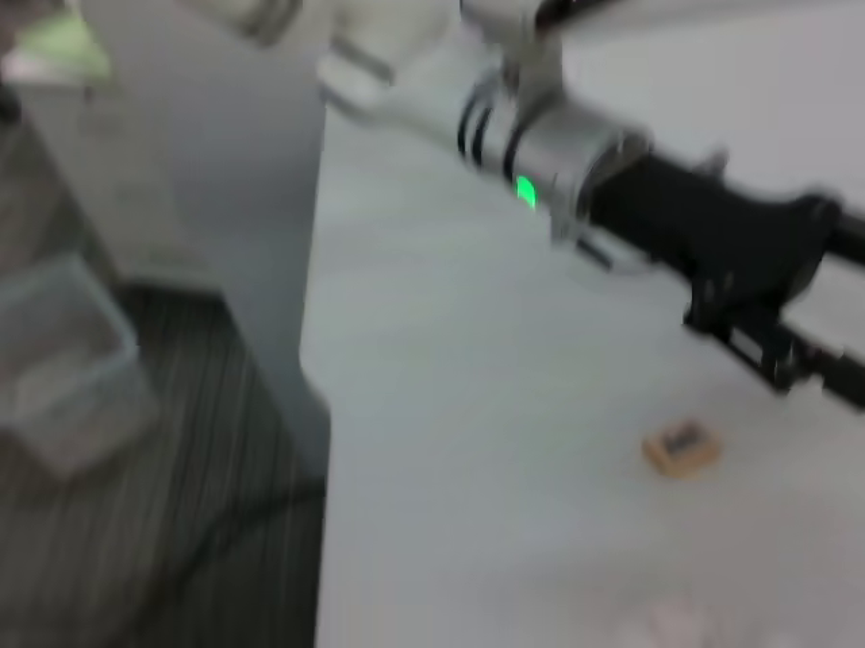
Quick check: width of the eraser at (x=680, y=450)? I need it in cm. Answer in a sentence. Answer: The physical width of the eraser at (x=680, y=450) comes out to 3.4cm.
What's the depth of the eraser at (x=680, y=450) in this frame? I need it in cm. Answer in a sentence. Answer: In this image, the depth of the eraser at (x=680, y=450) is roughly 41.1cm.
